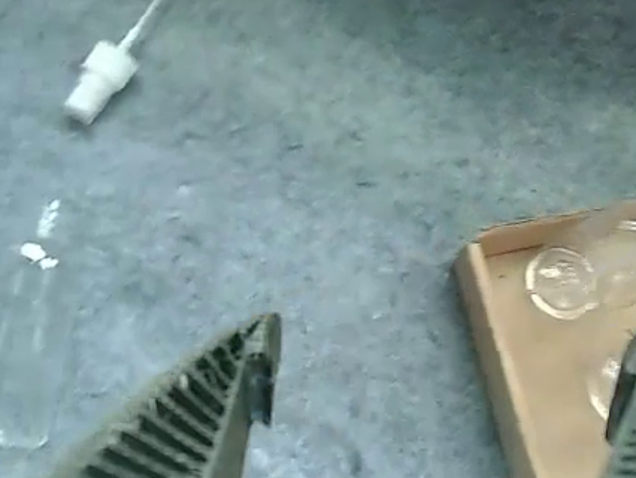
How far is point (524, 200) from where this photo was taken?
35.5 centimetres

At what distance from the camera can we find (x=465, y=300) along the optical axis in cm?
32.9

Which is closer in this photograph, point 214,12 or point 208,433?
point 208,433

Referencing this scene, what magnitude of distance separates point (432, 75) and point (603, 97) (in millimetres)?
98

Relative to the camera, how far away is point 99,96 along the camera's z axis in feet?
1.14

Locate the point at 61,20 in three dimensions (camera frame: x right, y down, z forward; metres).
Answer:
(-0.141, -0.121, 0.373)

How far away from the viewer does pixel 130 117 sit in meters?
0.36

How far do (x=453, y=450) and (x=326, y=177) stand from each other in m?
0.15

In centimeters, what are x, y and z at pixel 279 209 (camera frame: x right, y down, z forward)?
(-2.0, -1.5, 34.9)

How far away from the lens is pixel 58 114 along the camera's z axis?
358 mm

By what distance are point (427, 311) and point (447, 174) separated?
2.96 inches

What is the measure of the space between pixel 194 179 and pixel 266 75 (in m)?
0.07

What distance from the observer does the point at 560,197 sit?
35.6cm

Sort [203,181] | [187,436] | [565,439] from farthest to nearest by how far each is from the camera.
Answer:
1. [203,181]
2. [565,439]
3. [187,436]

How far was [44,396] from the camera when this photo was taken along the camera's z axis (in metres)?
0.32

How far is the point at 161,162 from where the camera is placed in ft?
1.16

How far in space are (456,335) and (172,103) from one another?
192 mm

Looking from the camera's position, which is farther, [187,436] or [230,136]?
[230,136]

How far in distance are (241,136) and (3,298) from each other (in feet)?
0.46

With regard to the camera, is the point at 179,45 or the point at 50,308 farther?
the point at 179,45

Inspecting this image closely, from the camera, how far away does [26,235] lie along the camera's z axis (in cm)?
34.1

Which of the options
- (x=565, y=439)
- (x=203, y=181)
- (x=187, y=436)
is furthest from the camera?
(x=203, y=181)

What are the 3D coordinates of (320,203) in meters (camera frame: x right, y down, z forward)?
(0.001, -0.018, 0.351)
